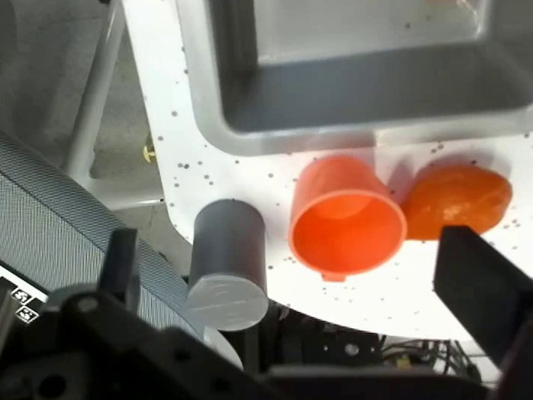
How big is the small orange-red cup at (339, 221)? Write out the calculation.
Real span ≈ 6.4 cm
Edge pixels: (304, 168), (372, 269)
Span in pixels = sqrt((372 - 304)^2 + (269 - 168)^2) = 122 px
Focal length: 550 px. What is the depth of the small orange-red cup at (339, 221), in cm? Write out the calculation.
Distance = focal length * real span / span in pixels = 550 * 6.4 / 122 = 28.9 cm
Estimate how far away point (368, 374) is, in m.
0.097
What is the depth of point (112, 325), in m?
0.105
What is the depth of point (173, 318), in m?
0.559
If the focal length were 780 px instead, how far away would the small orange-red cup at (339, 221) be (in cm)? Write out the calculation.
Distance = focal length * real span / span in pixels = 780 * 6.4 / 122 = 40.9 cm
